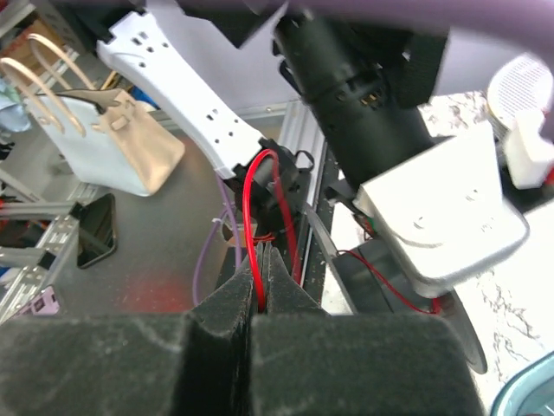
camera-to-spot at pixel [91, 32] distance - 0.328 m
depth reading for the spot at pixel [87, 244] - 0.648 m
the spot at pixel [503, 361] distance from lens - 0.339 m
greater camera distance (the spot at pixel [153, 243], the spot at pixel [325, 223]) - the spot at pixel [153, 243]
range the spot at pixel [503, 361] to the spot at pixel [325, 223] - 0.269 m
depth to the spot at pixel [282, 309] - 0.081 m
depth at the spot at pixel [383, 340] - 0.032 m
